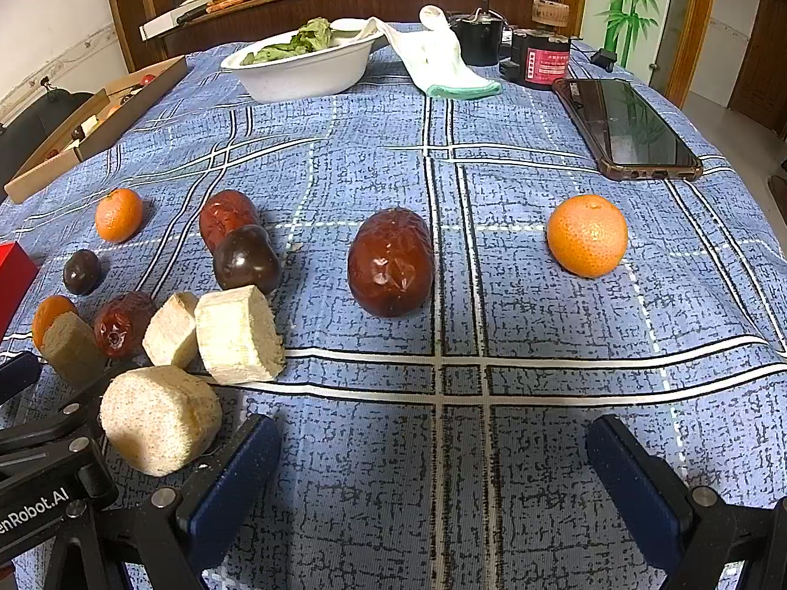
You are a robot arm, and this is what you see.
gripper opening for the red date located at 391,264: 0.03 metres
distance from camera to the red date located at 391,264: 0.12 metres
